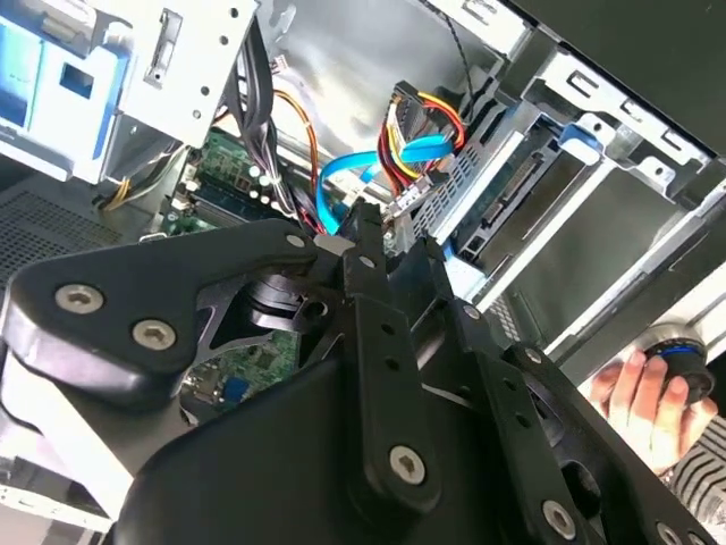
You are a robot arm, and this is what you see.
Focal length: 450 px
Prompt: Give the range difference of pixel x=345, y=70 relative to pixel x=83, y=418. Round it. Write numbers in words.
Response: Ten inches.

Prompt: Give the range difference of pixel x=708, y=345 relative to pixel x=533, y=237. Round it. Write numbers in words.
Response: Nine inches.

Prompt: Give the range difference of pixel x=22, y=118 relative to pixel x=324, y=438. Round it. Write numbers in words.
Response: Four inches.

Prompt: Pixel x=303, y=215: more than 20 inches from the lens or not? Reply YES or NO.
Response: NO.

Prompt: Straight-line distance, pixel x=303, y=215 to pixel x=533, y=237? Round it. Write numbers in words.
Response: Six inches.

